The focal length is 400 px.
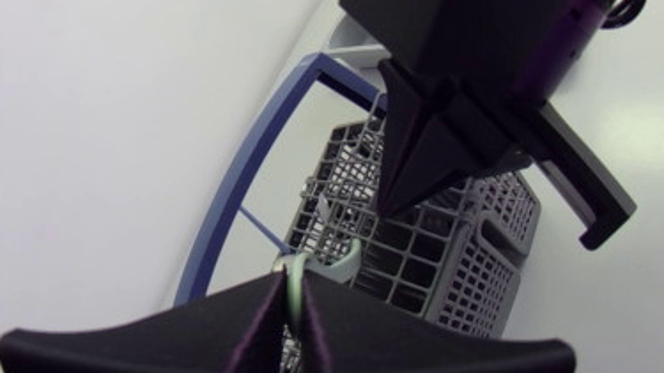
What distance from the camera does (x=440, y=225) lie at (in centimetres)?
21.8

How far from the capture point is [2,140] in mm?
496

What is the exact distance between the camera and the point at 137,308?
68.2 centimetres

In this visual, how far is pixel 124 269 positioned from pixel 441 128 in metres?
0.687

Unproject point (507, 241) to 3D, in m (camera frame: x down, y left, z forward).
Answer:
(0.037, -0.117, 0.249)

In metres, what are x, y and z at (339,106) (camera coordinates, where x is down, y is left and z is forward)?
(-0.114, -0.011, 0.570)

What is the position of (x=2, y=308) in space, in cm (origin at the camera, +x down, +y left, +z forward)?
(22.9, 58.4, 51.7)

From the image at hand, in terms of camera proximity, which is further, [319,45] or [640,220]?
[319,45]

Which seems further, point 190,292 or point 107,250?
point 107,250

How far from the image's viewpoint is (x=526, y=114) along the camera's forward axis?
0.130 meters

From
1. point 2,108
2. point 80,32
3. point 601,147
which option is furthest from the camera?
point 80,32

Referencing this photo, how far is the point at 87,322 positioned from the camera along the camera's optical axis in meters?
0.623

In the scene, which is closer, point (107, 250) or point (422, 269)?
point (422, 269)

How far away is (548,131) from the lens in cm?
12.7

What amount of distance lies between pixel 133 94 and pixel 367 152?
1.724 feet

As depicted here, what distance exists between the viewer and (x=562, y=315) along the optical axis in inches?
9.70

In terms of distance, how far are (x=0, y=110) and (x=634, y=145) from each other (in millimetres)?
825

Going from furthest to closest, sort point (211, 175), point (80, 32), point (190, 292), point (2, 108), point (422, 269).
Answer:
point (211, 175) > point (80, 32) > point (2, 108) > point (422, 269) > point (190, 292)

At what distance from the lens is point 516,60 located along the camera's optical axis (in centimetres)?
10.9

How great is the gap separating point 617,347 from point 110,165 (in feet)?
2.387

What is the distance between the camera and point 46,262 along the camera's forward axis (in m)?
0.568

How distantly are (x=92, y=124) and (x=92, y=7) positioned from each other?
0.686 ft

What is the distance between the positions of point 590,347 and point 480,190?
145mm
